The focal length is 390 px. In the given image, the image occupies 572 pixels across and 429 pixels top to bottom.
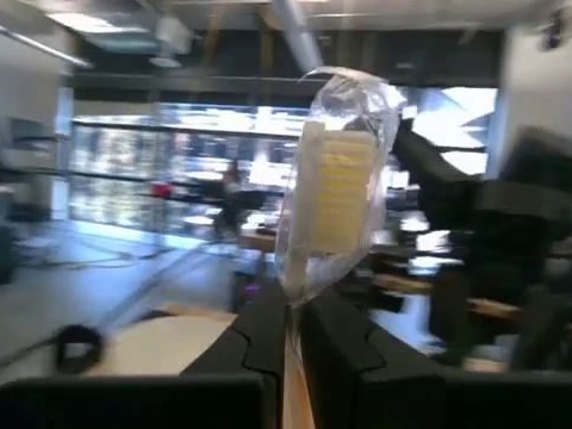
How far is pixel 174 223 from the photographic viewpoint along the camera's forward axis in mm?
4655

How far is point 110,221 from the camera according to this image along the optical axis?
4.865 meters

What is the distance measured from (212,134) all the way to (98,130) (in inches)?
63.09

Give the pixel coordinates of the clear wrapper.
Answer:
[290, 286]

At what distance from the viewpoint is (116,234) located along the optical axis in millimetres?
4840

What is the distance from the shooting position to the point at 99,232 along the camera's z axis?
4887mm

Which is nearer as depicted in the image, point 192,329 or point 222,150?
point 192,329

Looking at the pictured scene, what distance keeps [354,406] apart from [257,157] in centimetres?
452.4

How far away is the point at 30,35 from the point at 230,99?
7.722 feet

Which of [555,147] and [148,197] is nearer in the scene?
[555,147]

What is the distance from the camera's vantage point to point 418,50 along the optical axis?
4087 mm

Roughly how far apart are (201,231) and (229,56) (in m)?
2.118

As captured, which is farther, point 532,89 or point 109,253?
point 109,253

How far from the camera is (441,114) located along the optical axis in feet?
13.330

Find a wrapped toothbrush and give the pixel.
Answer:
(336, 190)

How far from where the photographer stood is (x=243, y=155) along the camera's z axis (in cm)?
455.1

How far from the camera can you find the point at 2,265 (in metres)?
3.061

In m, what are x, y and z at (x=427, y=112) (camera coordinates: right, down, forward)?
(1.452, -1.055, 4.108)

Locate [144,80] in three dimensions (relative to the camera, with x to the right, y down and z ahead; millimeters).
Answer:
(-1798, -1703, 4778)
